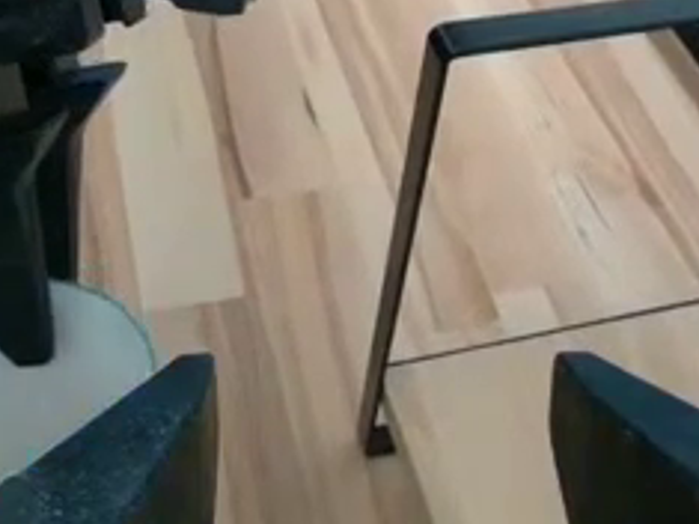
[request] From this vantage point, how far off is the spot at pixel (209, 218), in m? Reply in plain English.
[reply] Looking through the camera, the spot at pixel (209, 218) is about 0.407 meters away.
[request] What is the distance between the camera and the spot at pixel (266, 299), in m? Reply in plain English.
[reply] The distance between the lens and the spot at pixel (266, 299) is 0.384 meters.
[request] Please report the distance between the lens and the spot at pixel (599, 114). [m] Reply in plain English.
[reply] From where the picture was taken, the spot at pixel (599, 114) is about 0.467 meters away.
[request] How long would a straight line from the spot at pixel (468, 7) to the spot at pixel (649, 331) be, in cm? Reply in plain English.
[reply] A straight line from the spot at pixel (468, 7) to the spot at pixel (649, 331) would be 24.3 centimeters long.
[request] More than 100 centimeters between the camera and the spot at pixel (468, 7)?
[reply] No
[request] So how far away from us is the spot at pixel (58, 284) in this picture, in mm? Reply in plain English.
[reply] In this image, the depth of the spot at pixel (58, 284) is roughly 264 millimeters.
